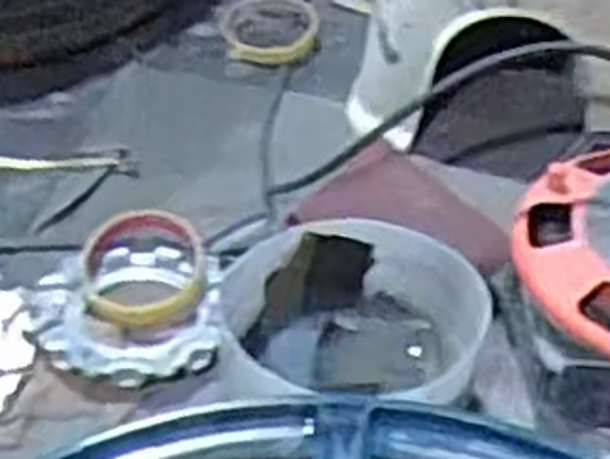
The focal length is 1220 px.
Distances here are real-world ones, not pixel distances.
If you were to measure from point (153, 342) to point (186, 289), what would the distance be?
0.051m

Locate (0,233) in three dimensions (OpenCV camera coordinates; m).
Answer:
(-0.216, 0.003, 0.863)

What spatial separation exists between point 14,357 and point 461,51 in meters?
0.377

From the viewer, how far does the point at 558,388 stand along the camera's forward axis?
0.749m

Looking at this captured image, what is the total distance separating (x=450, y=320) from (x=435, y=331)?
0.054ft

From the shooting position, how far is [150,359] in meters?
0.777

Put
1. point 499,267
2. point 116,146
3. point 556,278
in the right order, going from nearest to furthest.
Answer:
point 556,278, point 499,267, point 116,146

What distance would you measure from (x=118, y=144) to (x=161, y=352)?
21.3 centimetres

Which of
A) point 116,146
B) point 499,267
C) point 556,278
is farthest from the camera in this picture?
point 116,146

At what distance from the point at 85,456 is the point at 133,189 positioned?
412mm

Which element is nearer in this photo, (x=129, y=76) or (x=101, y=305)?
(x=101, y=305)

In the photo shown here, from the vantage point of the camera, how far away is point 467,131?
941mm

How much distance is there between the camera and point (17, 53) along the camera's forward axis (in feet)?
3.127

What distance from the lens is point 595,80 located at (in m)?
0.882

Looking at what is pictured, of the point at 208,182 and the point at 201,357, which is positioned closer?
the point at 201,357

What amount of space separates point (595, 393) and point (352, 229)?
17.7 centimetres

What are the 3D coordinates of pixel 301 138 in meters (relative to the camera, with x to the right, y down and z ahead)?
(-0.003, -0.072, 0.966)

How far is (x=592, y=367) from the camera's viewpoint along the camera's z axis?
0.728m

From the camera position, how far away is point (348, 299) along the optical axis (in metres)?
0.803

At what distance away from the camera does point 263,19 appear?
41.17 inches

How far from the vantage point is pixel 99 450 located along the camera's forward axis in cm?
49.8

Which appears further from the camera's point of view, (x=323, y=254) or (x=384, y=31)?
(x=384, y=31)

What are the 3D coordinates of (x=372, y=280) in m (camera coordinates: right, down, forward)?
(0.044, 0.033, 0.791)
